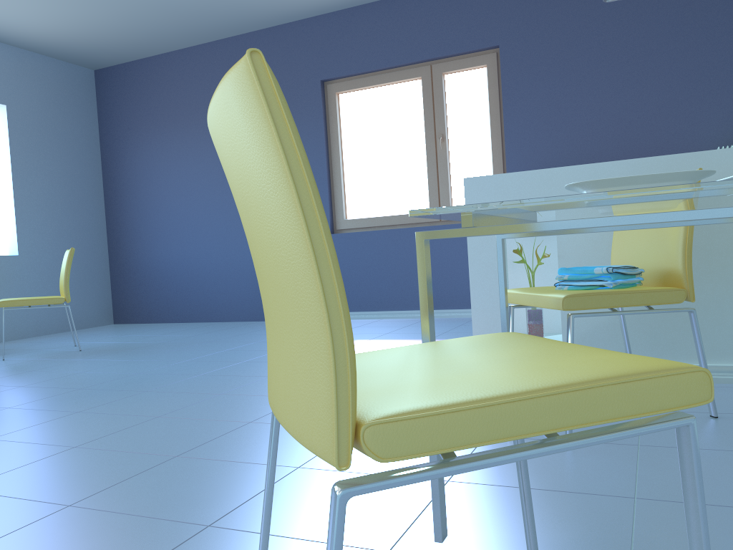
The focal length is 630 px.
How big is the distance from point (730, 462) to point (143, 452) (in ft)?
4.94

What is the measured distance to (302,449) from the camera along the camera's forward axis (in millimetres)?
1738

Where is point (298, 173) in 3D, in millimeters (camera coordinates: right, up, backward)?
(-59, 88, -553)

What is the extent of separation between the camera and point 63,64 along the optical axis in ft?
19.3

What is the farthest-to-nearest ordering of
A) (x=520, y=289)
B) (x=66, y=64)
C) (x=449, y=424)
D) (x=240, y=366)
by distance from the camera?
1. (x=66, y=64)
2. (x=240, y=366)
3. (x=520, y=289)
4. (x=449, y=424)

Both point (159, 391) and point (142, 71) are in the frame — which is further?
point (142, 71)

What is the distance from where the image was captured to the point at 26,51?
5546mm

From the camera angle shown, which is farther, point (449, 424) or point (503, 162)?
point (503, 162)

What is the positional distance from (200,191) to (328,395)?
5.49 meters

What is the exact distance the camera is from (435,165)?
193 inches

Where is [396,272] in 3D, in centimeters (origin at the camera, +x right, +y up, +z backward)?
(24, 2, -503)

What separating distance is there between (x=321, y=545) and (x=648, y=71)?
4.07 metres

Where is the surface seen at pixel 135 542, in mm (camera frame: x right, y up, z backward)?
(-441, -510, -1212)

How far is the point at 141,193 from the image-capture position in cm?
606

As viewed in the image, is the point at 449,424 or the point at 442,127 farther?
the point at 442,127

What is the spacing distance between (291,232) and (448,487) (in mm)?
989

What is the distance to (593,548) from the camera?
1072mm

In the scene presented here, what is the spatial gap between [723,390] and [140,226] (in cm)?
528

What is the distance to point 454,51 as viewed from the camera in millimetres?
4741

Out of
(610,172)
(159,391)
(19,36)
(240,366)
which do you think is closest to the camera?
(610,172)

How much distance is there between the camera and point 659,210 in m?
1.51

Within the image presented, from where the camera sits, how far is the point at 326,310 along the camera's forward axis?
0.56m

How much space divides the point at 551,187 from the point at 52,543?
194 cm
